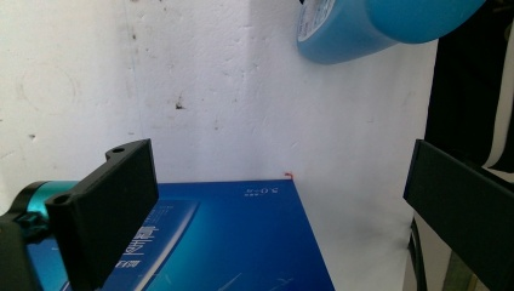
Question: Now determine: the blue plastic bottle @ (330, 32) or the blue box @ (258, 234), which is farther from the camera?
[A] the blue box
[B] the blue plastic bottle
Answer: A

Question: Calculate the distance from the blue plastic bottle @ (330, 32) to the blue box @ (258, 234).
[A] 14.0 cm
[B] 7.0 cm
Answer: A

